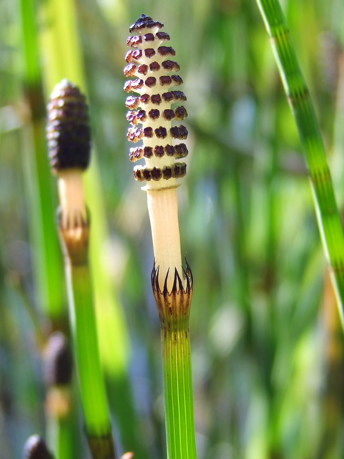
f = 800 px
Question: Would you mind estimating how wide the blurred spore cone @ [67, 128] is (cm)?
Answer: 0.8 centimeters

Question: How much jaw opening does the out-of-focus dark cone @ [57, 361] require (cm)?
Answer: 0.6 centimeters

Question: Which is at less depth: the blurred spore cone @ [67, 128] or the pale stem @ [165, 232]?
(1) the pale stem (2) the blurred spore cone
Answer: 1

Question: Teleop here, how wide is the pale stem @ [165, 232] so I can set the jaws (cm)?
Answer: 0.4 centimeters

